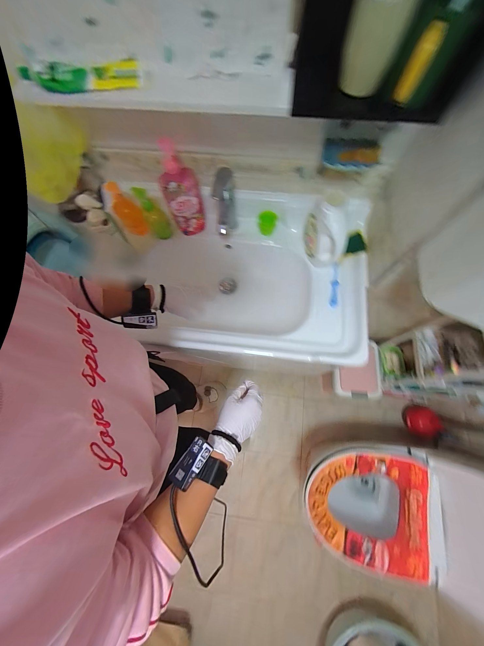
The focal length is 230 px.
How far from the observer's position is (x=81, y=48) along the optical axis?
1.371ft

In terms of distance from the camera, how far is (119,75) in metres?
0.406

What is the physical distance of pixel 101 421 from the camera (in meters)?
0.256

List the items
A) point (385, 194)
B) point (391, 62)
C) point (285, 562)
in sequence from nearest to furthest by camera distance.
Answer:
1. point (391, 62)
2. point (385, 194)
3. point (285, 562)

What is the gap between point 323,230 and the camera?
58.6 centimetres

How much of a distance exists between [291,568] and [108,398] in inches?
53.59

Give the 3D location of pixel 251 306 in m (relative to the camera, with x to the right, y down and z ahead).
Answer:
(0.034, -0.059, 0.825)

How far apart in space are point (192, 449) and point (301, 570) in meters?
1.228

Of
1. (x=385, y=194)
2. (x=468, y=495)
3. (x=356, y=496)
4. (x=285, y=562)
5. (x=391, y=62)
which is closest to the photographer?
(x=391, y=62)

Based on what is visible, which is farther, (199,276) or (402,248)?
(199,276)

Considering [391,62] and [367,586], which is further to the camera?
[367,586]

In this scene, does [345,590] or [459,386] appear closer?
[459,386]

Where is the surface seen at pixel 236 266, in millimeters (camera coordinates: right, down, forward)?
(-18, -191, 789)

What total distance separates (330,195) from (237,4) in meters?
0.362

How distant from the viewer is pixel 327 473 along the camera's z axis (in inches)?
32.64

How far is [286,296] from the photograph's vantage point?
0.779 meters

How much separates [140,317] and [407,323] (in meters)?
0.867

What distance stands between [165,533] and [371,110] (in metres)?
0.703

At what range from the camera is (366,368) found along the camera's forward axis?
91.5 centimetres

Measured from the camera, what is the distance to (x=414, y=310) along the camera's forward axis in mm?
746

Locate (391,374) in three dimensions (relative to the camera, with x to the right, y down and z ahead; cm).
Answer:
(66.3, 23.0, 102.9)

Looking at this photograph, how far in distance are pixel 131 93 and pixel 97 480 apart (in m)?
0.576

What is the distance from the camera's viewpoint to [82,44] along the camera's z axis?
1.351 feet
